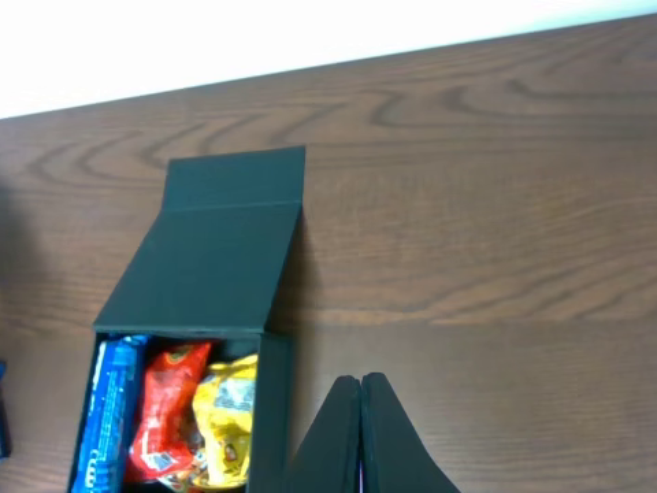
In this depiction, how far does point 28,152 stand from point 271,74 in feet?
1.351

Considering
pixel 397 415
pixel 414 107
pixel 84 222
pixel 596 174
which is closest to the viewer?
pixel 397 415

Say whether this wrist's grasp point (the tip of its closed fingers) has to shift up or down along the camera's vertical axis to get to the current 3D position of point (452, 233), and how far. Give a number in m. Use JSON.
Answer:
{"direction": "up", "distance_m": 0.049}

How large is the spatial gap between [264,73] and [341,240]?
0.917 ft

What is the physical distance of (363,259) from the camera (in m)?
0.510

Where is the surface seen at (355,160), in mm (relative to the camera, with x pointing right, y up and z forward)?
(34, 106, 549)

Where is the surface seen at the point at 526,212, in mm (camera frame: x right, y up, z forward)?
(216, 37, 471)

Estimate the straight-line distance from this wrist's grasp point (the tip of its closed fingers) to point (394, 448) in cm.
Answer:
3.3

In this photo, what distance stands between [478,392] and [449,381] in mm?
30

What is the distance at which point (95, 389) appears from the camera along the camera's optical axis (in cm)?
46.3

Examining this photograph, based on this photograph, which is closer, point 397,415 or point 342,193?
point 397,415

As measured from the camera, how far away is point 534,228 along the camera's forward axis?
46.4 cm

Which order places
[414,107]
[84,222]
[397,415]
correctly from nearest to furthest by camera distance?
[397,415], [414,107], [84,222]

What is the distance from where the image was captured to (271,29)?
571 millimetres

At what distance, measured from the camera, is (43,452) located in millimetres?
560

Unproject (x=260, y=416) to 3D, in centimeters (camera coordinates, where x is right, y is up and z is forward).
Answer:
(-6.5, -16.4, 43.2)

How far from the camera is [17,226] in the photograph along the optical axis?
2.227 feet

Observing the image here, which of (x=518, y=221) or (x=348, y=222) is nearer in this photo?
(x=518, y=221)

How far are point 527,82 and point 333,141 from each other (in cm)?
24.5

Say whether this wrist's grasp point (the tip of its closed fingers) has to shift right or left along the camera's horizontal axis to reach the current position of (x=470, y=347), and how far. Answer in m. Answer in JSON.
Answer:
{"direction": "right", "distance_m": 0.141}

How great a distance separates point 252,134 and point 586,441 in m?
0.519

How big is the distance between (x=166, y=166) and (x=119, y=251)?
13.1cm

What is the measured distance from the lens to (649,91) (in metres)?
0.469

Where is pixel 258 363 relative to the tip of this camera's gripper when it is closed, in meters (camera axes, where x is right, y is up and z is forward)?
(-0.074, -0.081, 0.348)

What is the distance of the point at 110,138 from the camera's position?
67.5 centimetres

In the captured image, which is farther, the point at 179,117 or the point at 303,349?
the point at 179,117

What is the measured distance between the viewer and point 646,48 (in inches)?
19.03
